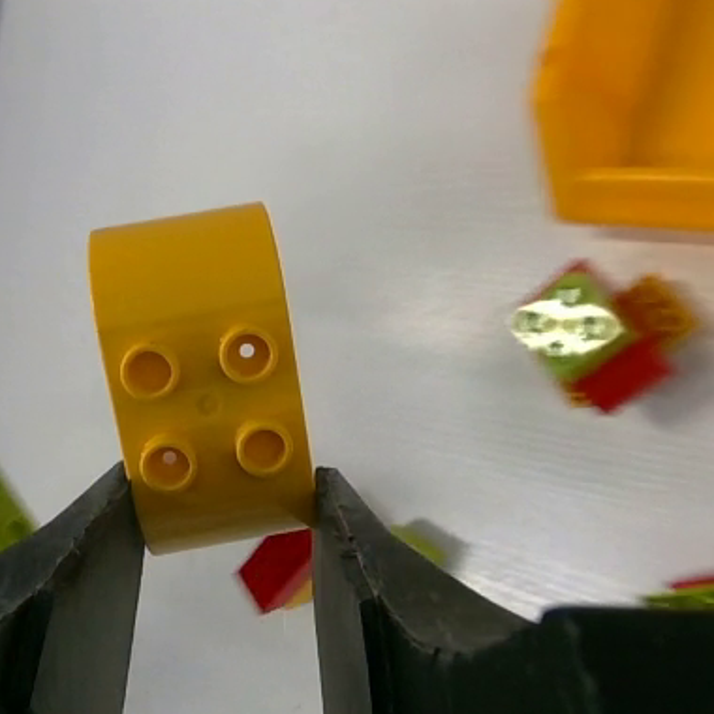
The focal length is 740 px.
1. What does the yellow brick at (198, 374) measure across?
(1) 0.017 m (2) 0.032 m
2
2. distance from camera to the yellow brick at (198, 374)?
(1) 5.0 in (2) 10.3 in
1
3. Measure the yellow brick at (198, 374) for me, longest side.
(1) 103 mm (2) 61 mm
2
